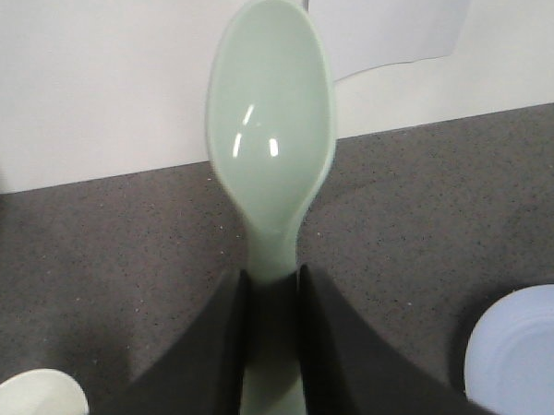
**Question:** At what distance from the camera does point (127,243) appear?
**Answer:** Estimated at 21.8 inches.

**Question:** Estimate how far from the lens point (20,203) is.
**Answer:** Roughly 23.8 inches from the viewpoint.

**Question:** Let me know the depth of point (329,214).
**Answer:** That's 22.4 inches.

**Question:** Which is farther from the spot the photo was taken from, point (448,86) or point (481,321)?
**Answer:** The farther one is point (448,86).

**Question:** the depth at point (373,230)?
**Answer:** It's roughly 21.7 inches from the lens.

